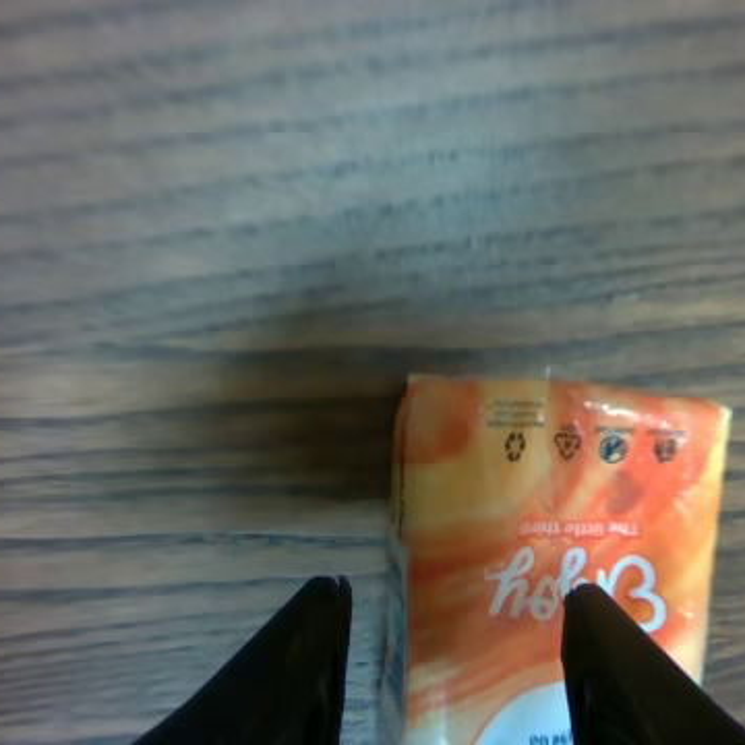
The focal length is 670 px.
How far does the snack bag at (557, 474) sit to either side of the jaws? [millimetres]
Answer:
15 mm to the right
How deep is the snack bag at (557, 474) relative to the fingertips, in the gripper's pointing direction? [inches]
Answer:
0.6 in
